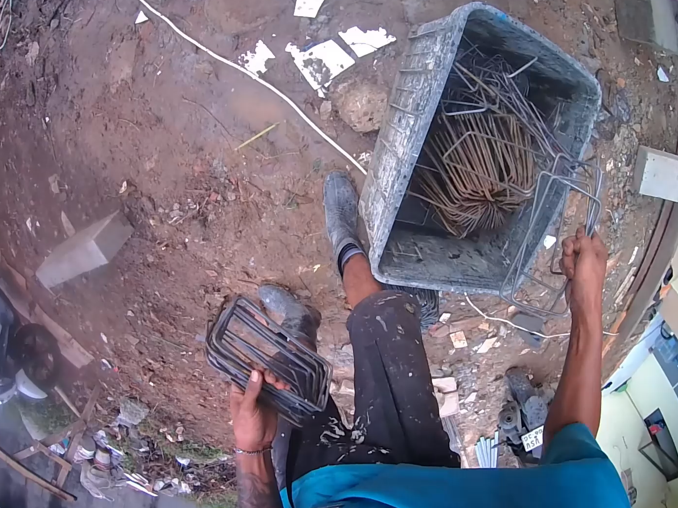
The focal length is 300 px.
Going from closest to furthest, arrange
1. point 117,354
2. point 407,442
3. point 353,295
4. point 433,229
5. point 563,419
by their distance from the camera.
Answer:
point 563,419, point 407,442, point 353,295, point 433,229, point 117,354

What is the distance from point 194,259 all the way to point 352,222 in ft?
2.036

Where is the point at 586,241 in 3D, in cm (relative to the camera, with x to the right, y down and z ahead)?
(32.5, -1.7, 29.9)

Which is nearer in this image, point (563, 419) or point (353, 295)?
point (563, 419)

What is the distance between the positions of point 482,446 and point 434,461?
10.761ft

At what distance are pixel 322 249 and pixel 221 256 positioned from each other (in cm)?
37.6

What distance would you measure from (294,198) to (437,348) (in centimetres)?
103.5

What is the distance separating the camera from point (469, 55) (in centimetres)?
60.9

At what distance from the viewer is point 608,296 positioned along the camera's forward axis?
1387mm

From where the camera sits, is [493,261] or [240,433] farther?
[493,261]

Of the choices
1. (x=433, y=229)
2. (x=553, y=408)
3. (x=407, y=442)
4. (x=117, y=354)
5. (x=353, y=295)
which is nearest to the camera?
(x=553, y=408)

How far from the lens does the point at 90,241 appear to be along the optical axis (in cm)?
71.9

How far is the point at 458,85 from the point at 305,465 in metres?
0.886

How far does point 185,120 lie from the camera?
749 mm

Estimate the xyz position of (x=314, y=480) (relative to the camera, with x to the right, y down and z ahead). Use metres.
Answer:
(-0.044, 0.345, 0.364)

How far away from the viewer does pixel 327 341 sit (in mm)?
1321

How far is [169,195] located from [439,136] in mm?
857

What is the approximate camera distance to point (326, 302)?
3.813ft

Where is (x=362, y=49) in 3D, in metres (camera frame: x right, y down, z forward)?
(0.053, -0.538, 0.656)

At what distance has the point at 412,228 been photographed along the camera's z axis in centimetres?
90.7

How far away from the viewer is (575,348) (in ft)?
0.979

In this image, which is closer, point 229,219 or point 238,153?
point 238,153

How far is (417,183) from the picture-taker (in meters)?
0.759
